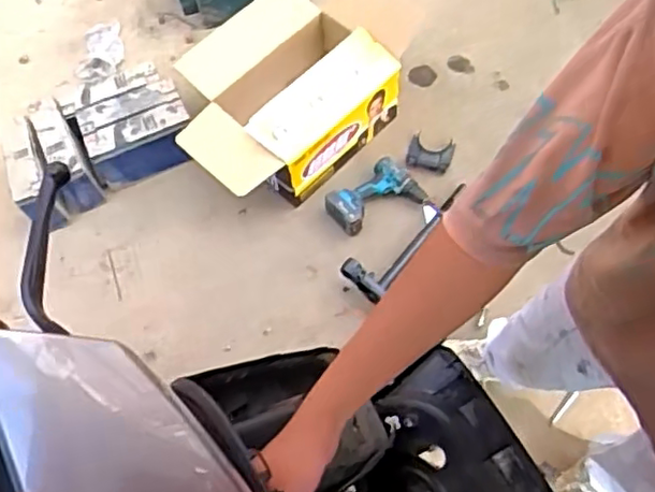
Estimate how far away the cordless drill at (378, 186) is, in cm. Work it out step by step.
Edges: (343, 230), (416, 181)
Physical span: about 23.0 cm
Span in the image = sqrt((416 - 343)^2 + (230 - 181)^2) = 88 px
Focal length: about 680 px
Depth = focal length * physical span / span in the image = 680 * 23.0 / 88 = 177.7 cm
